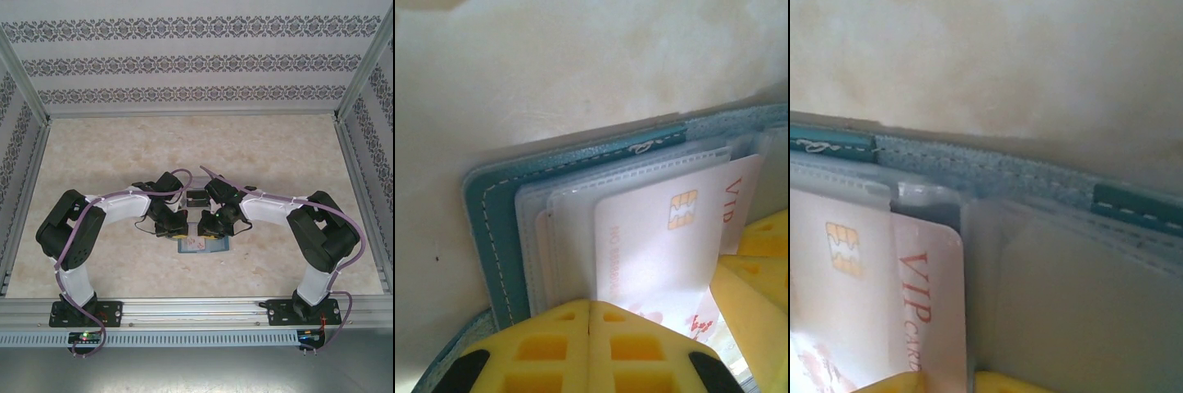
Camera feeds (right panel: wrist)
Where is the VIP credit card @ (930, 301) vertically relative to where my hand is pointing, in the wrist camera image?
Up by 0.022 m.
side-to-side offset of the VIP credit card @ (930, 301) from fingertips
Left by 0.004 m.
